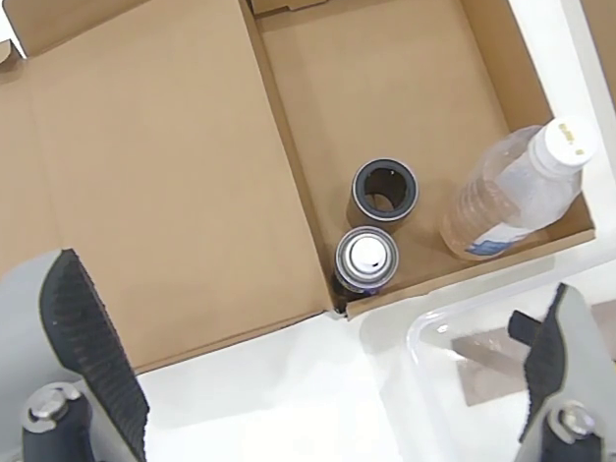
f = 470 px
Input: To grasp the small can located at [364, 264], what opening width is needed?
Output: roughly 43 millimetres
